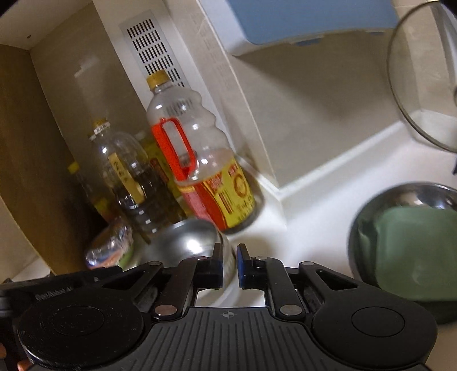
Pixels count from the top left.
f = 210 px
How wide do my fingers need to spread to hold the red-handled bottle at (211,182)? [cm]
10.2 centimetres wide.
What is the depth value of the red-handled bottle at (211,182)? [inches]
About 12.6 inches.
